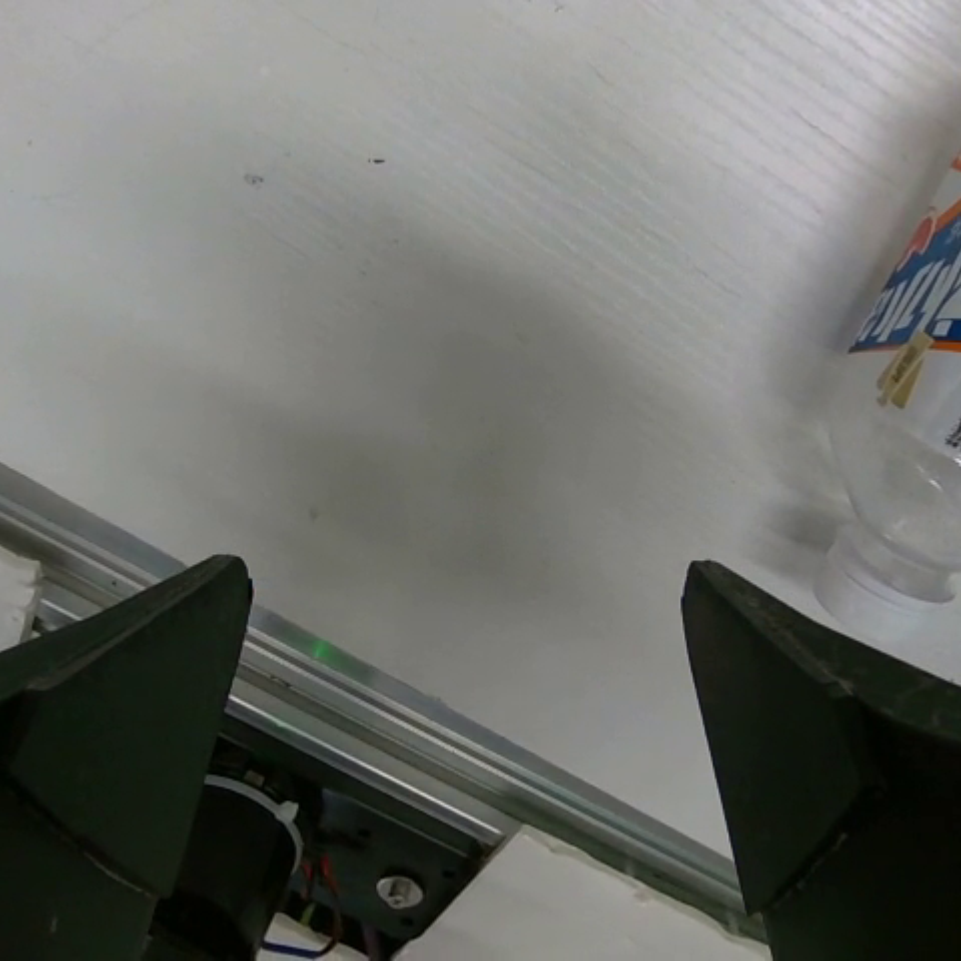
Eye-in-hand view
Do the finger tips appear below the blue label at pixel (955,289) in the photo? yes
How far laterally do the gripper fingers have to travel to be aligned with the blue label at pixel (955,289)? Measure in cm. 10.1 cm right
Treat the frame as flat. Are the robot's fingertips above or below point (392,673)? above
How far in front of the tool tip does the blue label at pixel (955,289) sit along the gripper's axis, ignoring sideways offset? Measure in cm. approximately 5.3 cm
